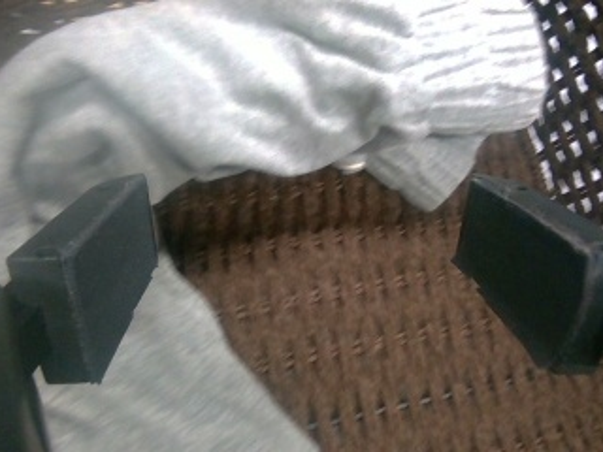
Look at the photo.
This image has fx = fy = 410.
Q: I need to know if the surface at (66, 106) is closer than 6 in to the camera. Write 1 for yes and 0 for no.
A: 1
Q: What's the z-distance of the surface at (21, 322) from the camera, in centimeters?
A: The surface at (21, 322) has a depth from the camera of 6.2 cm.
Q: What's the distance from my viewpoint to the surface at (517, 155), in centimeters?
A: The surface at (517, 155) has a depth from the camera of 22.7 cm.
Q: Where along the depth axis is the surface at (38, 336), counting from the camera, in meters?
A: The camera is separated from the surface at (38, 336) by 0.065 m.
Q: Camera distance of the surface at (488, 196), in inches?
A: From the viewpoint of this photo, the surface at (488, 196) is 3.7 in away.
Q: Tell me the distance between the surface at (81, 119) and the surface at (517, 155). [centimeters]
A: In the real scene, the surface at (81, 119) and the surface at (517, 155) are separated by 21.3 cm, point to point.
